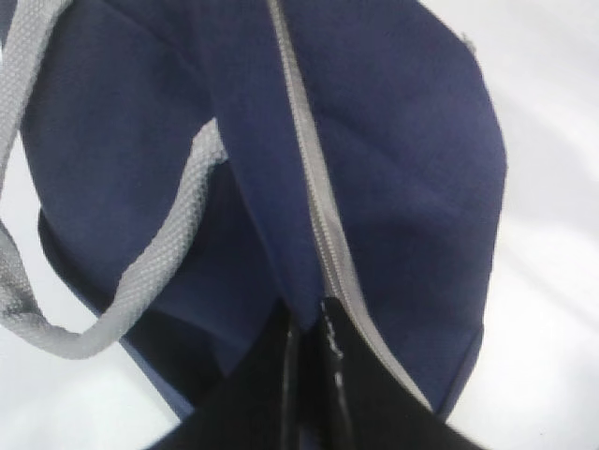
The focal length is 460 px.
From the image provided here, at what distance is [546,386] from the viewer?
29.7 centimetres

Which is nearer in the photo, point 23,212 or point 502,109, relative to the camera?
point 23,212

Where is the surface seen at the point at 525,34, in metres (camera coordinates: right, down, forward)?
(0.245, -0.190, 0.504)

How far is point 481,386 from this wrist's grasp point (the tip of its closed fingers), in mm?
221

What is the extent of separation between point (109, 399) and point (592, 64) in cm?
54.2

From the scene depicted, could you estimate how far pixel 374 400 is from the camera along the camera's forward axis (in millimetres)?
73

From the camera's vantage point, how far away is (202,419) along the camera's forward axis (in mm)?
67

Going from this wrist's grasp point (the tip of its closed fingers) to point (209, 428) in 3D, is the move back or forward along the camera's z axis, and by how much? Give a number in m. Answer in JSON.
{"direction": "back", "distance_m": 0.056}

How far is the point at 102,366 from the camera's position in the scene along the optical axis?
0.932 ft

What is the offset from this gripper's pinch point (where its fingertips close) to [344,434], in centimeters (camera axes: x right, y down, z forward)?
(0.4, -0.1, -5.7)

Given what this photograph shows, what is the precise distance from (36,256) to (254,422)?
0.999ft

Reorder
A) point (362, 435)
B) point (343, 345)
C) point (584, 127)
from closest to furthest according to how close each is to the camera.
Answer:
point (362, 435), point (343, 345), point (584, 127)

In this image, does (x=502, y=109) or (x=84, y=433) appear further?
(x=502, y=109)

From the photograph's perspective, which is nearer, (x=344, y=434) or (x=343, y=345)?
(x=344, y=434)

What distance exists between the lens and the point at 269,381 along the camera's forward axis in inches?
3.11

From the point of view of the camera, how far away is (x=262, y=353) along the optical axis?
0.088 metres

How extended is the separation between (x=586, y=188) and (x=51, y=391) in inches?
16.61

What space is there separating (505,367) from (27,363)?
0.982ft

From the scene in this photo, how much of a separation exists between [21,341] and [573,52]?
1.854ft

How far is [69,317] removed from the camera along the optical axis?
11.74 inches

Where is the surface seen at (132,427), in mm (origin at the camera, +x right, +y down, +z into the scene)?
(-97, 125, 269)

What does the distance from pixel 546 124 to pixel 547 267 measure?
0.512 ft

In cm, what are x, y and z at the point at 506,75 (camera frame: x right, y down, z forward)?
(20.8, -13.5, 46.6)

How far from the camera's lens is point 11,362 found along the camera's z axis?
0.923ft

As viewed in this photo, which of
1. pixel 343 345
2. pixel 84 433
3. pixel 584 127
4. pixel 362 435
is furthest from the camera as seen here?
pixel 584 127

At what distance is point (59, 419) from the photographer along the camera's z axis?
0.268 meters

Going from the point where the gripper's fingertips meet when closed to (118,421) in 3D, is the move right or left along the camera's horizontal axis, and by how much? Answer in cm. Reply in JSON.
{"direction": "left", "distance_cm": 10.7}
